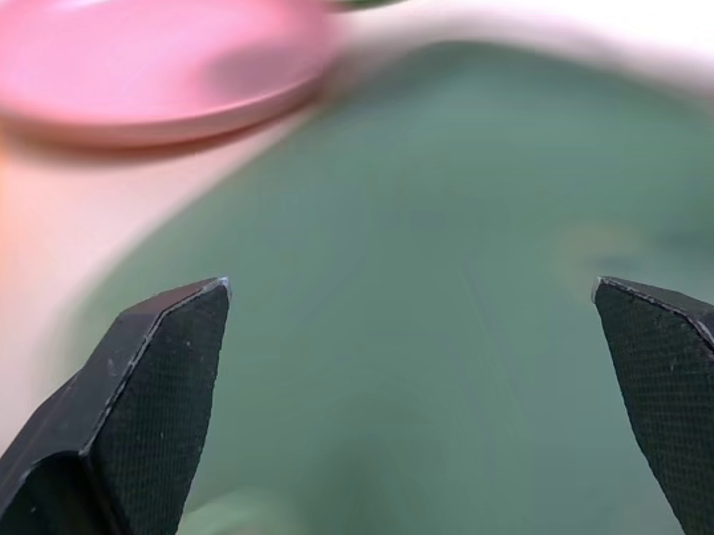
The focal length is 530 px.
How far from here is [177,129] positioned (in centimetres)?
23.4

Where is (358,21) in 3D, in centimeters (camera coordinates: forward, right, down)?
(34.8, 0.1, -16.7)

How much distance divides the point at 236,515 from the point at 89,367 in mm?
83

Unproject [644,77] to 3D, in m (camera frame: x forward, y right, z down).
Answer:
(0.303, 0.171, -0.113)

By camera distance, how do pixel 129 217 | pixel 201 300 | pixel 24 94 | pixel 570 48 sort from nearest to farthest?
1. pixel 201 300
2. pixel 129 217
3. pixel 24 94
4. pixel 570 48

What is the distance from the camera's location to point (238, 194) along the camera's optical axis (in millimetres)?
224

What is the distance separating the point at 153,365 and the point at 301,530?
8.2 centimetres

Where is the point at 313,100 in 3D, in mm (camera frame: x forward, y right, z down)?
(277, -23, -89)

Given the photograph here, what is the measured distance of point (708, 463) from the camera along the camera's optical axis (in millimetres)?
69

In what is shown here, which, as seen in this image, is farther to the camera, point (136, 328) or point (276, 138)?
point (276, 138)

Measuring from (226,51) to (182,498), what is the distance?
0.288 m

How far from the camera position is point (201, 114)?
0.764 feet

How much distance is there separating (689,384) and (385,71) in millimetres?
264

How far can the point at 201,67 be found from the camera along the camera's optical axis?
0.966 ft

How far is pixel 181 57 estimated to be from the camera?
0.301m

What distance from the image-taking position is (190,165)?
239 mm

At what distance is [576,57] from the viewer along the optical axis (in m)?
0.318

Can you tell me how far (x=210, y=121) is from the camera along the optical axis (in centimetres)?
23.8

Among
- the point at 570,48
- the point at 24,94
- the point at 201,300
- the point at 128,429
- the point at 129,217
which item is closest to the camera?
the point at 128,429

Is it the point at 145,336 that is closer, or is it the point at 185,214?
the point at 145,336

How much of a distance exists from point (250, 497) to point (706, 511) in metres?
0.102

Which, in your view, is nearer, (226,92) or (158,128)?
(158,128)
